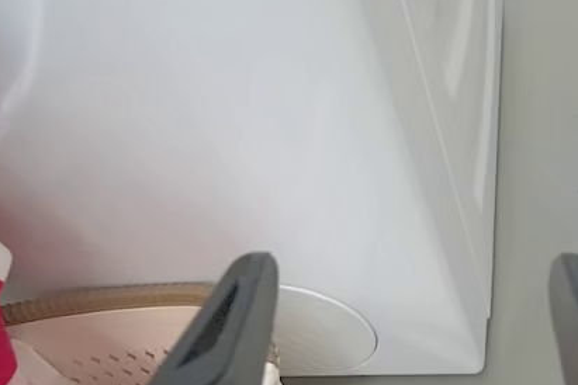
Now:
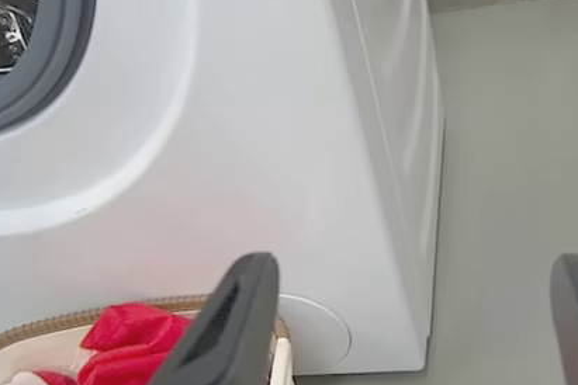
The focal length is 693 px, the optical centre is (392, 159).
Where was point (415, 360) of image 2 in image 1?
[467, 357]
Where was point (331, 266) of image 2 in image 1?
[338, 247]
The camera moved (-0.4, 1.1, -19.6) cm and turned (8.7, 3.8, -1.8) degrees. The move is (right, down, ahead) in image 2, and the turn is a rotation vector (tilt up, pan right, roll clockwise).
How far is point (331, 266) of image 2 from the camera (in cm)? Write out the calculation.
In image 1: (338, 247)
Lens distortion: small
Without the rotation = (338, 247) rotated by (-8.7, -3.8, 1.8) degrees = (284, 355)
Shift in y = 355 - 266 = 89 px
Pixels from centre = 355 - 159 = 196 px
Depth = (focal length × move down - pixels from centre × move ahead) / shift = (693 × 1.1 - 196 × (-19.6)) / 89 = (762.3 - (-3841.6)) / 89 = 4603.9 / 89 = 51.7 cm
